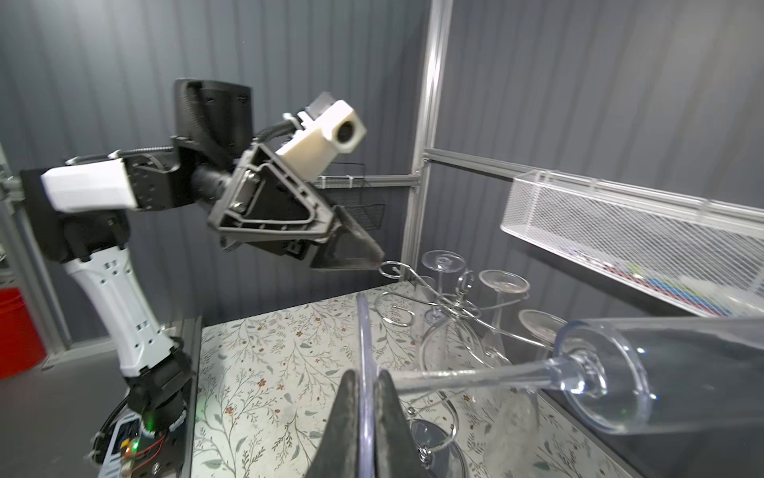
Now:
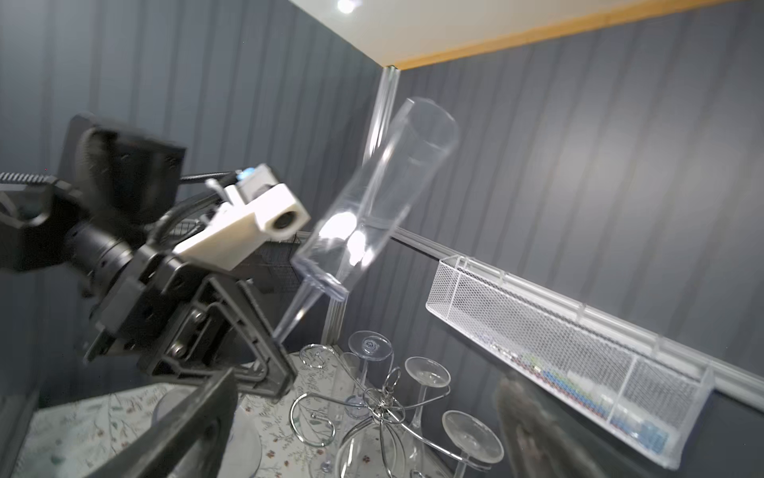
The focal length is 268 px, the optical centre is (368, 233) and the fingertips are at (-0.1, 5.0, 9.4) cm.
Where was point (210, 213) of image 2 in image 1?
[288, 139]
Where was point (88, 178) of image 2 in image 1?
[194, 123]
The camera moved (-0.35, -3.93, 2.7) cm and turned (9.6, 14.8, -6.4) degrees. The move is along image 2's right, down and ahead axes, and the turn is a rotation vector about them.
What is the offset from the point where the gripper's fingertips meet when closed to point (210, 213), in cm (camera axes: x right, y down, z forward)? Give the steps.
Same point in image 1: (288, 139)
Lens distortion: small, but non-square pixels can throw off triangulation
Depth ~ 20.0 cm
Right of the camera = (x - centre x) * depth / focal length = (210 - 368) * 20.0 / 268 = -11.8 cm
Down from the camera = (y - centre y) * depth / focal length = (213 - 233) * 20.0 / 268 = -1.5 cm
From the fingertips = (right, down, depth) - fingertips = (-11.8, -1.5, 20.0) - (-0.1, 5.0, 9.4) = (-11.7, -6.5, 10.6) cm
Between the fingers? no
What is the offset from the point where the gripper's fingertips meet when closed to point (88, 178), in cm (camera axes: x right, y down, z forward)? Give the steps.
Same point in image 1: (194, 123)
Lens distortion: small, but non-square pixels can throw off triangulation
Depth ~ 18.3 cm
Right of the camera ~ -19.1 cm
Down from the camera ~ -3.5 cm
From the fingertips = (right, down, depth) - fingertips = (-19.1, -3.5, 18.3) - (-0.1, 5.0, 9.4) = (-19.0, -8.5, 8.9) cm
Between the fingers? no
